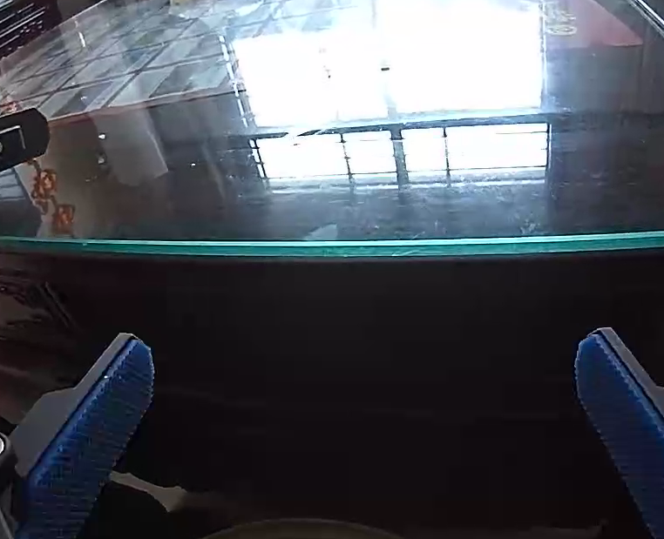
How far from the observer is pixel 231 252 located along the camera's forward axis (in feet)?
0.690

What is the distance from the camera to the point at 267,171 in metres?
0.252

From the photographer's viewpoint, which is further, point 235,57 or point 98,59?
point 98,59

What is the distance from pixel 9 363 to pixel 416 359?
0.356 m

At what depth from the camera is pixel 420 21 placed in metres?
0.392

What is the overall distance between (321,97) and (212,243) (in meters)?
0.136

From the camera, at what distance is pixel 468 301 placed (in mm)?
206

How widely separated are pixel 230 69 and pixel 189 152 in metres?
0.131

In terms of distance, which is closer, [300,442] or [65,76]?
[300,442]

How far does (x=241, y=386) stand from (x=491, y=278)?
0.175 meters

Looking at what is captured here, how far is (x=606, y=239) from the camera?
6.80 inches

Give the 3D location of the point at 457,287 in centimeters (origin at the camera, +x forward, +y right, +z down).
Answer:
(20.1, 4.8, 0.8)

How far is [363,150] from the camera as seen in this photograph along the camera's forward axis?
24.9 centimetres

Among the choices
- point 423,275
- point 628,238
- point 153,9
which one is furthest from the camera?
point 153,9

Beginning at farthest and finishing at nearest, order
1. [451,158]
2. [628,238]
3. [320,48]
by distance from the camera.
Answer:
[320,48]
[451,158]
[628,238]

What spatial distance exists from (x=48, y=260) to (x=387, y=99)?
20.5cm

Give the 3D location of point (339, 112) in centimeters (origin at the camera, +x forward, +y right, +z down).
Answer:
(28.6, 0.4, -8.6)

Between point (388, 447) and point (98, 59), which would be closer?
point (388, 447)

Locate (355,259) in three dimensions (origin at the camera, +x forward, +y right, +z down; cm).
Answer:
(19.8, 0.9, -0.4)

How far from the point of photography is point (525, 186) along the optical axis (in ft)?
0.666

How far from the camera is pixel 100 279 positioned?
0.248 m

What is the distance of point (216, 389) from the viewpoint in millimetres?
322

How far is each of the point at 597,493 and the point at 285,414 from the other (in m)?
0.209
